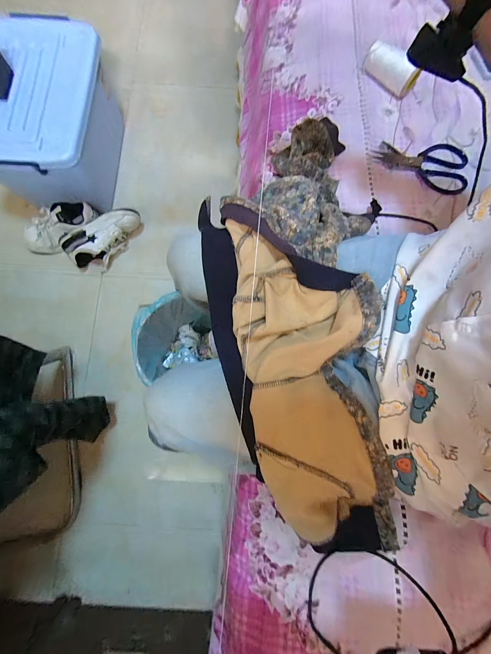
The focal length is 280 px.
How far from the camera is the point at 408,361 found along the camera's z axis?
1.155 ft

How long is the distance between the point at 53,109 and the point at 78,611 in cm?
148.5

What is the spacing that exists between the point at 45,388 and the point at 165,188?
0.81 metres

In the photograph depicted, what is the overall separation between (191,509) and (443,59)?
1119mm

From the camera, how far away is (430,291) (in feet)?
1.13

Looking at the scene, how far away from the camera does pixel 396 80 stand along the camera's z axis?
0.58 meters

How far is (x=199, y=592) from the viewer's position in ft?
2.58

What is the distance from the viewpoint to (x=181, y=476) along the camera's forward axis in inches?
36.37

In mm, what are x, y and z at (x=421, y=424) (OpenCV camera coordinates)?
(211, 118, 335)

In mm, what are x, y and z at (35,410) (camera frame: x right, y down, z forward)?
(-390, 156, 520)

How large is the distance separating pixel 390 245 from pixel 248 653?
62.4cm

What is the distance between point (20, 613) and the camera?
2.400 feet

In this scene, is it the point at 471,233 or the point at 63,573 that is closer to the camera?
the point at 471,233

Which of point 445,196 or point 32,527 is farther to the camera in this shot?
point 32,527

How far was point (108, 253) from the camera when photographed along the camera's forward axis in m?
0.94

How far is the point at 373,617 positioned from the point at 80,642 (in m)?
0.71

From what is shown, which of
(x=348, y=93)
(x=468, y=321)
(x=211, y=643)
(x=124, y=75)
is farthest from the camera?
(x=124, y=75)

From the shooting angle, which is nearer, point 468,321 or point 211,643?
point 468,321

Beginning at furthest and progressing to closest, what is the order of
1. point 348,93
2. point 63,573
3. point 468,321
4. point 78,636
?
point 63,573, point 78,636, point 348,93, point 468,321

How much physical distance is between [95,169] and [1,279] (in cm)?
49.7

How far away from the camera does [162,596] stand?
779 millimetres

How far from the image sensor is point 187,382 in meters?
0.41

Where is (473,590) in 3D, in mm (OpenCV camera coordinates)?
(325, 377, 399)
